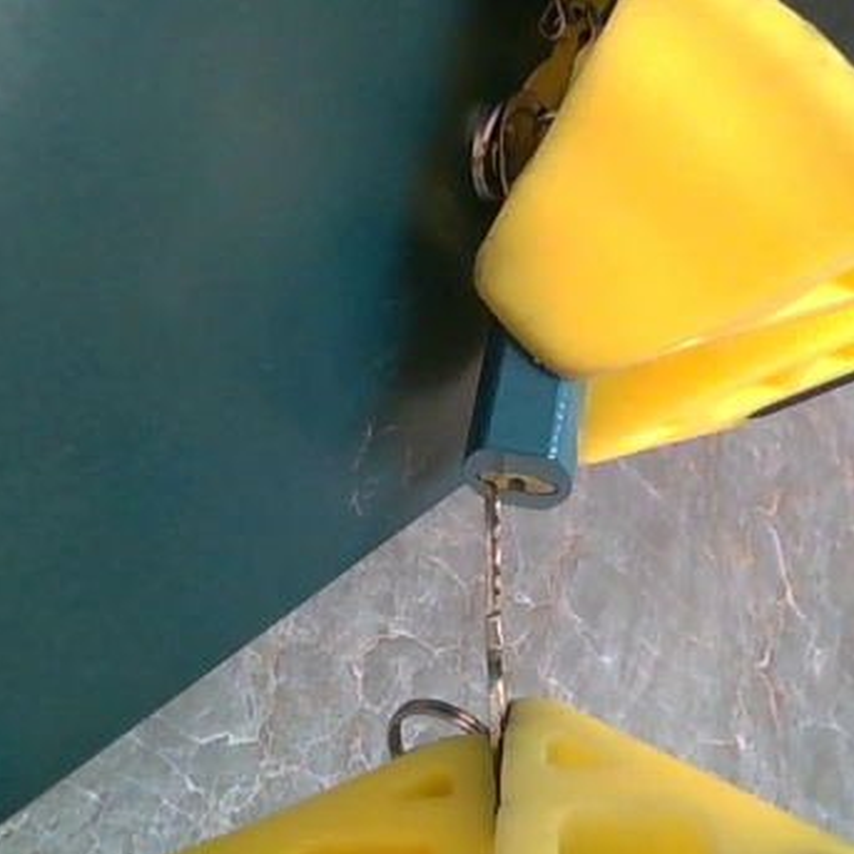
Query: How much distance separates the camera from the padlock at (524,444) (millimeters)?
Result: Somewhere near 94 mm.
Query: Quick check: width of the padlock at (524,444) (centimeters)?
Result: Maybe 1.1 cm.
